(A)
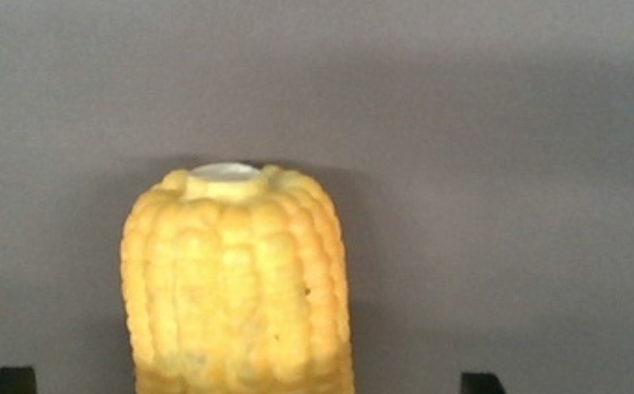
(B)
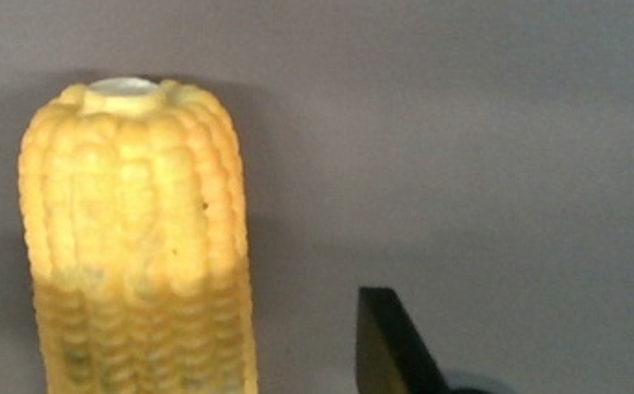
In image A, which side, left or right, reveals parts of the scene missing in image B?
left
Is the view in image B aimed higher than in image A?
no
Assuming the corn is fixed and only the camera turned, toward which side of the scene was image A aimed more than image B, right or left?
left
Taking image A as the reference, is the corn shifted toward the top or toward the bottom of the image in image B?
toward the top
